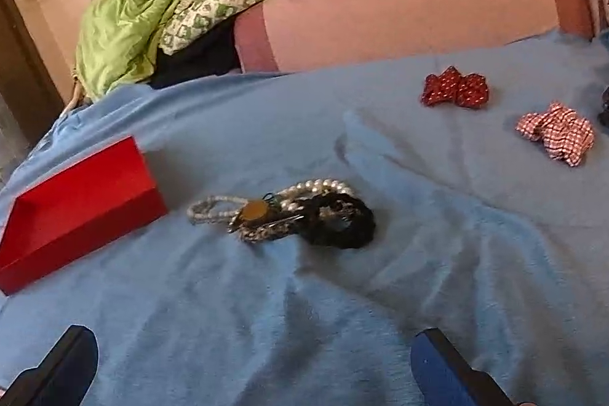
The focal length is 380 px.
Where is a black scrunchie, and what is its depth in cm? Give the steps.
Pixel: (334, 219)
Edges: (302, 215), (375, 225)
Size in pixels = sqrt((375 - 302)**2 + (225 - 215)**2) = 74 px
Physical size ~ 6.2 cm
Distance from the camera = focal length * physical size / size in pixels = 380 * 6.2 / 74 = 31.8 cm
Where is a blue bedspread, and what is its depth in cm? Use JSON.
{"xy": [327, 397], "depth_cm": 19.7}
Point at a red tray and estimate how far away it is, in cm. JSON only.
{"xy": [101, 197], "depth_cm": 52.1}
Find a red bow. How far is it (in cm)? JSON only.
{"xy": [470, 91], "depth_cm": 38.6}
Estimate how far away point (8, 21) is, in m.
1.06
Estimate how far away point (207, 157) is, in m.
0.52
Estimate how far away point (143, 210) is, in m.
0.42
